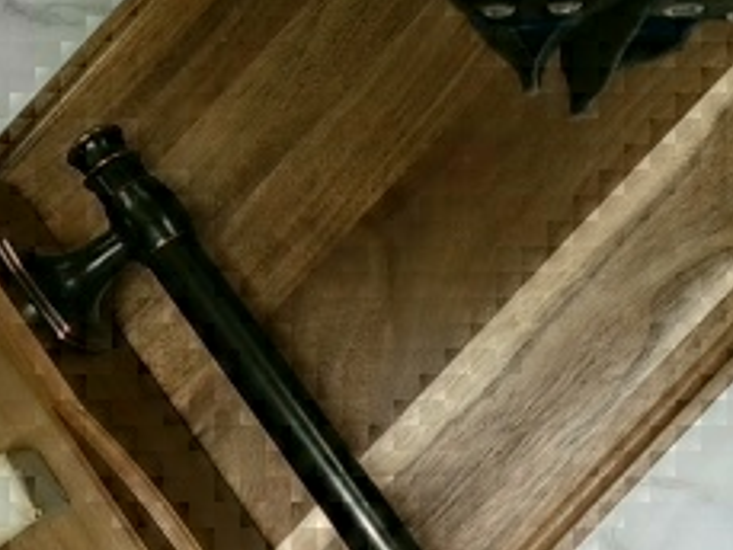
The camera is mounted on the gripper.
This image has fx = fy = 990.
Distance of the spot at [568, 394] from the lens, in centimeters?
42.4 cm.
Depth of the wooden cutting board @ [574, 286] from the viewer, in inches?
About 16.9 in from the camera.
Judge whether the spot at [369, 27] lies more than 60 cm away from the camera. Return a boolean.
false
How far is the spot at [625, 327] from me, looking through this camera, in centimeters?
Depth: 42.4 cm.
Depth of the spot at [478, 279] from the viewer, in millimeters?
It's roughly 434 mm from the lens.
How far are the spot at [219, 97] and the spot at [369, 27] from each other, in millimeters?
Somewhere around 77 mm.
